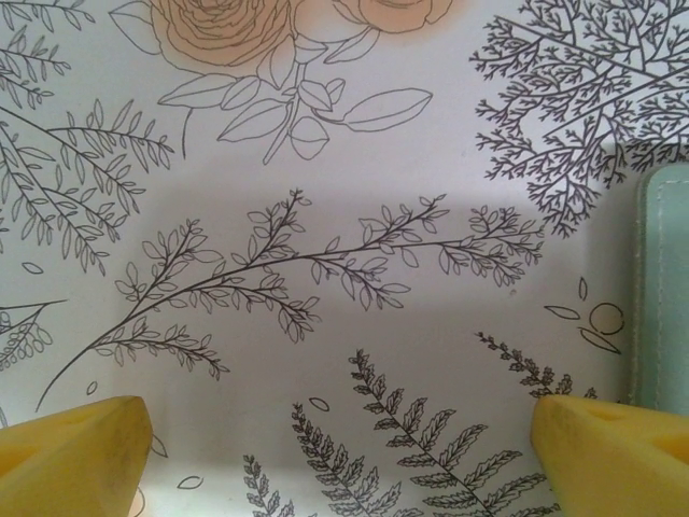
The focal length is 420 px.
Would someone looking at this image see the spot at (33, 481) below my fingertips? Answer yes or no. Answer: yes
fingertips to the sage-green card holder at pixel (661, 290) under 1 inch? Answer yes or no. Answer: no
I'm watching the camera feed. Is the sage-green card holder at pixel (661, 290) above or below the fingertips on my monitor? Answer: above
